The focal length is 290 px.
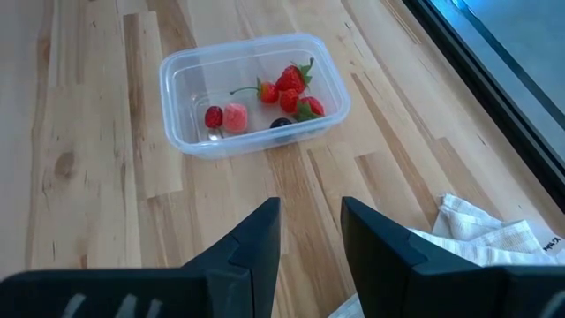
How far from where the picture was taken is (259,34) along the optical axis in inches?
15.30

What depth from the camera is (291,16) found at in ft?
1.35

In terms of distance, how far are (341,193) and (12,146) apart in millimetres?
335

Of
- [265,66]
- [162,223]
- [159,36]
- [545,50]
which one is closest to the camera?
[162,223]

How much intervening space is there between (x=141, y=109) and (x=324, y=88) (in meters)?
0.20

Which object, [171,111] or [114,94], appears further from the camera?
[114,94]

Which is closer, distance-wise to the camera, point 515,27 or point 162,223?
point 162,223

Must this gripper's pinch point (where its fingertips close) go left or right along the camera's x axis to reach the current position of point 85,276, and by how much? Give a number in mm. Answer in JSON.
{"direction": "left", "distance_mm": 35}

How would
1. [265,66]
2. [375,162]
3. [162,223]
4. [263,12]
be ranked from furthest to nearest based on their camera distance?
[263,12] → [265,66] → [375,162] → [162,223]

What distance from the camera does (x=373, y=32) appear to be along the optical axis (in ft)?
1.34

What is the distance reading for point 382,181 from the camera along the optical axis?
0.983 feet

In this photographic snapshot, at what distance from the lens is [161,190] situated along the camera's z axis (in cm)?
27.7

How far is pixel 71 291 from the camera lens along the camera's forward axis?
0.117 feet

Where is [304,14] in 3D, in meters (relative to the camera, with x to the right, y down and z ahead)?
(0.027, -0.213, 0.414)

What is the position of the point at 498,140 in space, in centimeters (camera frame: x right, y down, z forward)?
(25.2, -2.5, 33.5)

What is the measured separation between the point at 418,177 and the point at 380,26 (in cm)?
24.1

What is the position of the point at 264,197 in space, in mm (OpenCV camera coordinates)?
(-20, 35, 282)

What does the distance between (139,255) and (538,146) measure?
429 mm

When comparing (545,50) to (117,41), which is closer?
(117,41)

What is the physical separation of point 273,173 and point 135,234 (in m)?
0.14

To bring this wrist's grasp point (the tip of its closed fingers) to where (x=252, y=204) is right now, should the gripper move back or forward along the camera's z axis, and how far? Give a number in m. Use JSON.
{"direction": "forward", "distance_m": 0.169}

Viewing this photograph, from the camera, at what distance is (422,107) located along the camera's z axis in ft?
1.15

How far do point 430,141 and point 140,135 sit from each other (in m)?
0.32

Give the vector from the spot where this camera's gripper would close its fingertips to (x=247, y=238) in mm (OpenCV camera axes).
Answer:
(-20, 1, -37)

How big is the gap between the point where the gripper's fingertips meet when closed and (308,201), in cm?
17.6

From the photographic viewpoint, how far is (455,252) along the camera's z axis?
9.55 inches

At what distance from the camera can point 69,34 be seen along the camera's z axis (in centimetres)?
36.1
